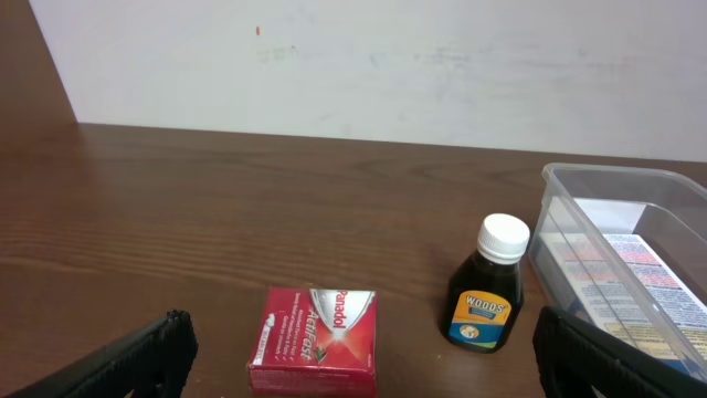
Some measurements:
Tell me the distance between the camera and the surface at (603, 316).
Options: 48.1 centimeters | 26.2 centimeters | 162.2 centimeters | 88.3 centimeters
26.2 centimeters
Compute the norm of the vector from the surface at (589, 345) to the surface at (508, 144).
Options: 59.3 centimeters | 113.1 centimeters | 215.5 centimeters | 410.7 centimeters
59.3 centimeters
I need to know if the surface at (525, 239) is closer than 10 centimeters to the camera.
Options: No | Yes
No
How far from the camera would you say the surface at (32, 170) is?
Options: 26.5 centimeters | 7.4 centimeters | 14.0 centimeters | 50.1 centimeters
50.1 centimeters
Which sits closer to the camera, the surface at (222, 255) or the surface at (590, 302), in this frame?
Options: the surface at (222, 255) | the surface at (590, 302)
the surface at (590, 302)
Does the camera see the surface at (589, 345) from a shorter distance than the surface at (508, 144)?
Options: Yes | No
Yes
